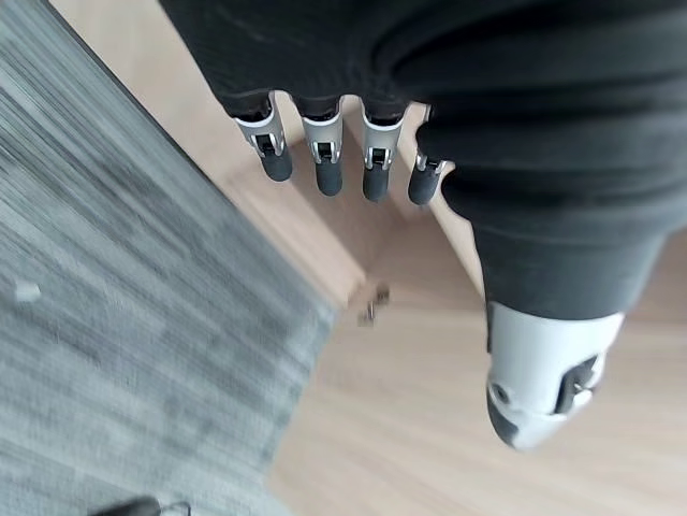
The range from the camera to the spot at (539, 375) is 0.068 meters.
Between the spot at (137, 295) and the spot at (499, 443), the greater distance from the camera belongs to the spot at (137, 295).
The spot at (342, 238) appears at a camera distance of 0.805 meters.
Of the spot at (654, 370) and the spot at (336, 229), the one farther from the camera is the spot at (336, 229).
Between the spot at (336, 229) and the spot at (499, 443), the distance is 0.533 meters.
